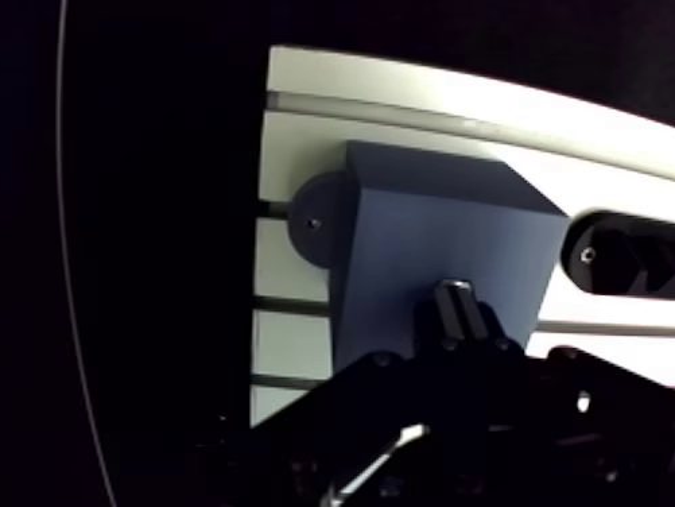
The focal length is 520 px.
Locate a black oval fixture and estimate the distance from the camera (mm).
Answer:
(637, 258), 221 mm

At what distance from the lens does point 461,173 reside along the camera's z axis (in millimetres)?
197

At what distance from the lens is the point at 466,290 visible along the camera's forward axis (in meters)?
0.171

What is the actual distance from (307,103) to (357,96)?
2.2 centimetres

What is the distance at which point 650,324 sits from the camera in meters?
0.280

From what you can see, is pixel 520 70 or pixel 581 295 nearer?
pixel 520 70

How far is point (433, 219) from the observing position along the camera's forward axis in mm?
166

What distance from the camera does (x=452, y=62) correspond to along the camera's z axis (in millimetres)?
213

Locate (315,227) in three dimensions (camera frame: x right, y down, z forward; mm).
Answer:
(-10, -12, 230)

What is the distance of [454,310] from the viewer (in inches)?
6.20

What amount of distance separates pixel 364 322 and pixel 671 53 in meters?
0.206

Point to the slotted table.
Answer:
(371, 86)

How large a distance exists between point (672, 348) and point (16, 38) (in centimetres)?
42.0

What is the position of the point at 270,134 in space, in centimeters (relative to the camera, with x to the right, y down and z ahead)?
(-3.0, -5.2, 22.2)

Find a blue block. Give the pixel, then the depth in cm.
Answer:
(445, 229), 16.8 cm

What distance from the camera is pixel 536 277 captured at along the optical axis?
17.7cm

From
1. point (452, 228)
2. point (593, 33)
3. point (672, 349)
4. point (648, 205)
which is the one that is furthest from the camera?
point (672, 349)

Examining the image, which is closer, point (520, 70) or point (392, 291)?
point (392, 291)

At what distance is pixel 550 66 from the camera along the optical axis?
21.4 cm

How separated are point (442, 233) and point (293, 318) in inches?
4.61
